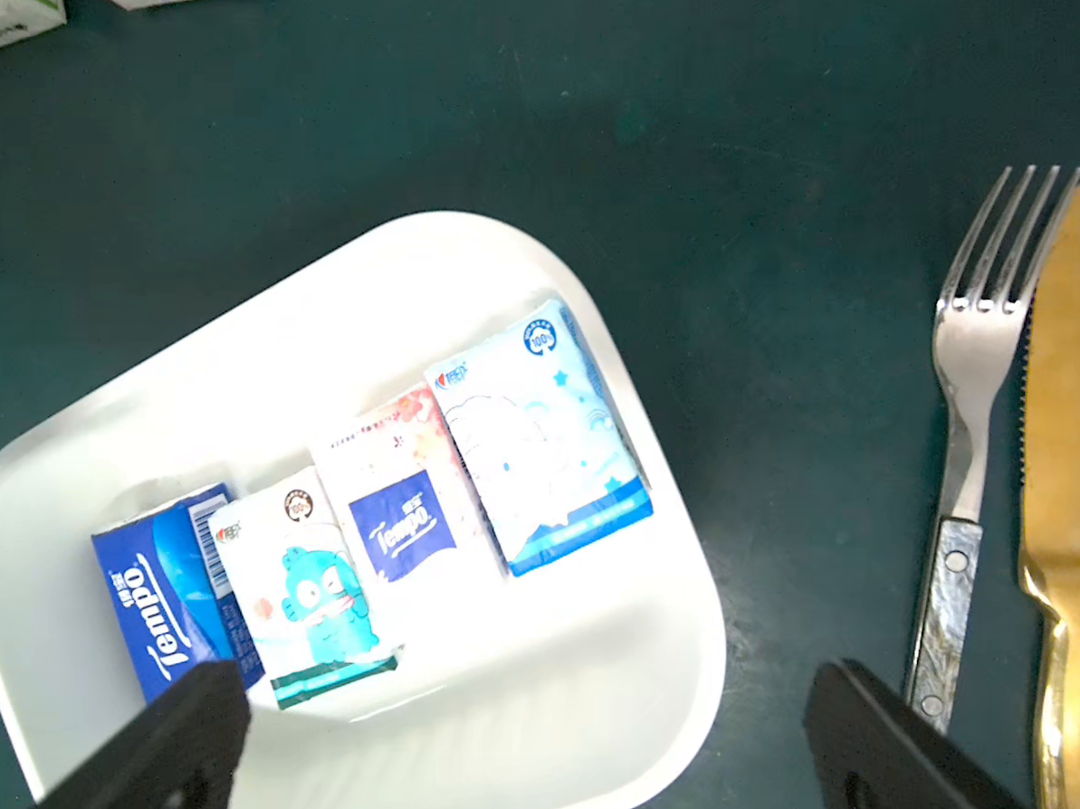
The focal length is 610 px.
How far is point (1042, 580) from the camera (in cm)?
19.7
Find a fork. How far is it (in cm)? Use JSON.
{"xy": [979, 311], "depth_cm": 19.9}
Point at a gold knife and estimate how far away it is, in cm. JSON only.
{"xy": [1058, 579], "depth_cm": 19.6}
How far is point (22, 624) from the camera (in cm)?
22.5
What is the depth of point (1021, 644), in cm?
20.2
